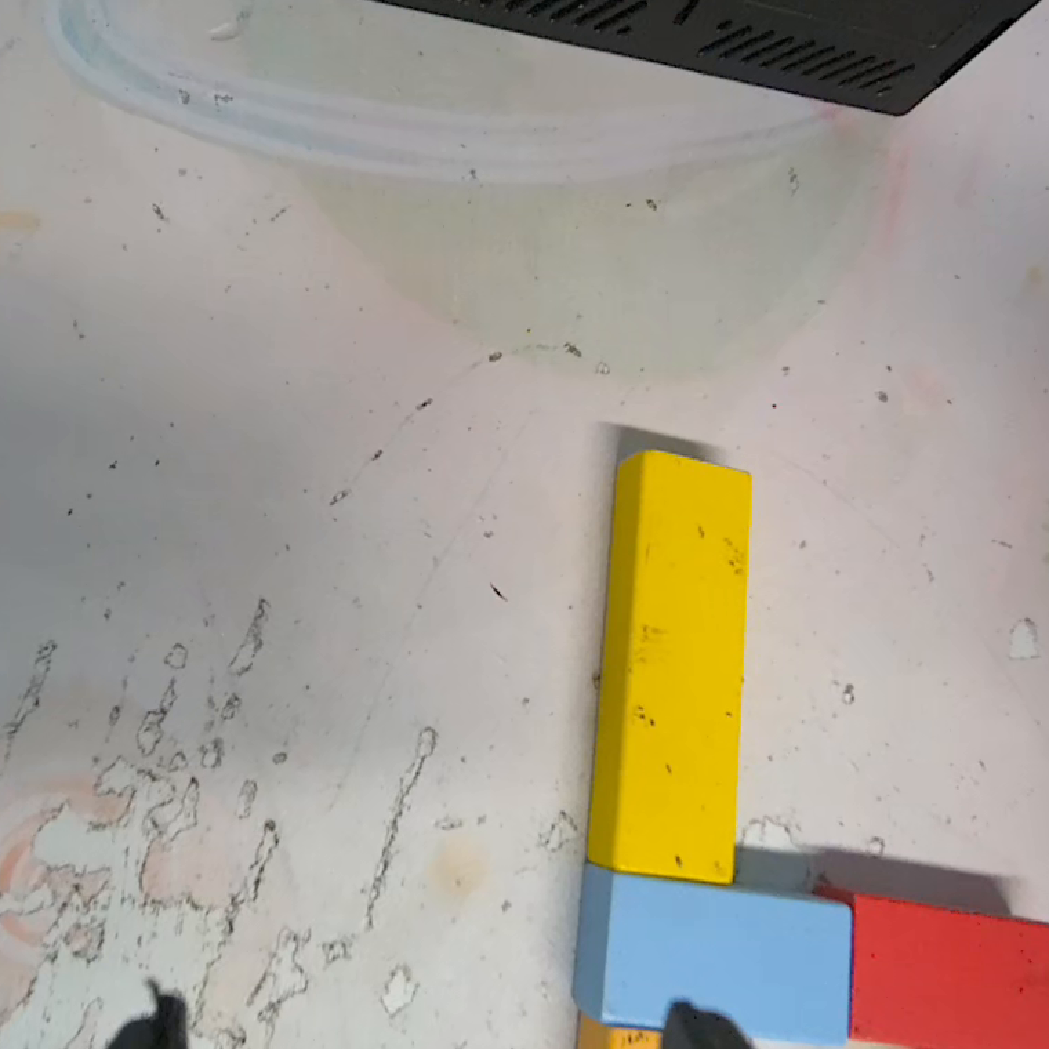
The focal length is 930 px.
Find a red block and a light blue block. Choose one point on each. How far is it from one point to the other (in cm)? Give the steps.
Red block: at (962, 982), depth ≈ 21.5 cm
Light blue block: at (750, 953), depth ≈ 20.4 cm
Gap in the image plane ≈ 5.5 cm
Depth gap = 21.5 - 20.4 = 1.1 cm
Straight-line distance = √(gap in the image plane² + depth gap²) = √(5.5² + 1.1²) = 5.6 cm
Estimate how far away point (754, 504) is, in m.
0.241
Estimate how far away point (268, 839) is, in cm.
19.7
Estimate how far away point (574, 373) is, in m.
0.235
